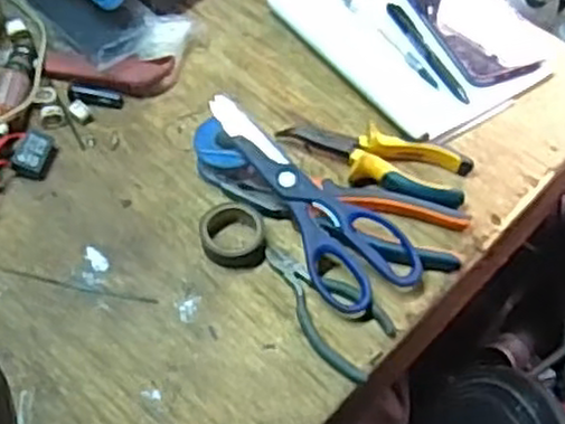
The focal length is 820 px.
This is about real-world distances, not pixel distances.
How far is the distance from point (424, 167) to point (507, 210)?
0.07m

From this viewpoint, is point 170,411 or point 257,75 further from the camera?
point 257,75

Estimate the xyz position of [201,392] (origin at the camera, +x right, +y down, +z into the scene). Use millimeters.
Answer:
(-57, 127, 577)

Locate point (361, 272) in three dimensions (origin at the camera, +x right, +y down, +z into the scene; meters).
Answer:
(0.059, 0.045, 0.606)

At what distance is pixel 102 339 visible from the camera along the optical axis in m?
0.59

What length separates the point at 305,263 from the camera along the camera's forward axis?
624 millimetres

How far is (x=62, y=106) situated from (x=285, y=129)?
19.3 centimetres

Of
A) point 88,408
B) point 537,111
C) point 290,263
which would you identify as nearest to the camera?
point 88,408

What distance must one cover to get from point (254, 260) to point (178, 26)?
24.1cm

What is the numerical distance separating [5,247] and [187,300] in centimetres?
15.2

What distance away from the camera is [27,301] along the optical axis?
61.3 cm

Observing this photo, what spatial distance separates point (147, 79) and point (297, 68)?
0.438 ft

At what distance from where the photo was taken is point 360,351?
595 millimetres

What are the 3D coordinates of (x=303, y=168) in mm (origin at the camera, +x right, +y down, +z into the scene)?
(18, -36, 681)

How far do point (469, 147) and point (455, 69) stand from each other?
7.5 cm

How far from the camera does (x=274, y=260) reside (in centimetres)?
62.9

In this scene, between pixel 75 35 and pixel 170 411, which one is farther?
pixel 75 35

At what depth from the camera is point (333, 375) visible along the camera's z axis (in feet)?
1.91

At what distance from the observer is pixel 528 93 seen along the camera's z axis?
717mm

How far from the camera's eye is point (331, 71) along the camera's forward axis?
0.73 meters

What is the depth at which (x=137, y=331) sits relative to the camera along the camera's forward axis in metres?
0.60

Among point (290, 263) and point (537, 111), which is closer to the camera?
point (290, 263)

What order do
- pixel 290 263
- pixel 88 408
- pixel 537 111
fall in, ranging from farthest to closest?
pixel 537 111
pixel 290 263
pixel 88 408
